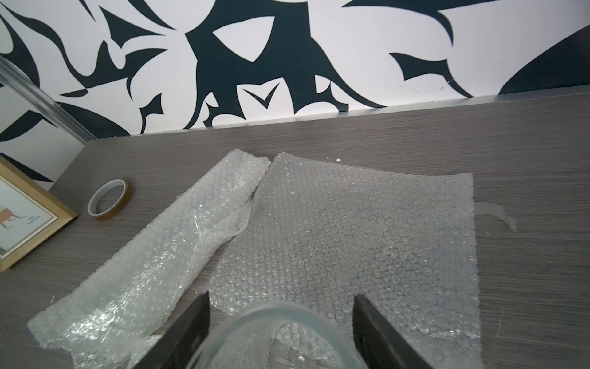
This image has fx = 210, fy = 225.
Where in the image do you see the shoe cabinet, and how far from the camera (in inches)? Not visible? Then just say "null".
null
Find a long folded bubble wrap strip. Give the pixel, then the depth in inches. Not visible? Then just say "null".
(152, 265), 10 inches
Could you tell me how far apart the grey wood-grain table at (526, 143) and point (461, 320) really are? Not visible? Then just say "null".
10 inches
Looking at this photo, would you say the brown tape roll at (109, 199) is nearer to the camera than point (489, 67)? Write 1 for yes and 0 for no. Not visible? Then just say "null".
0
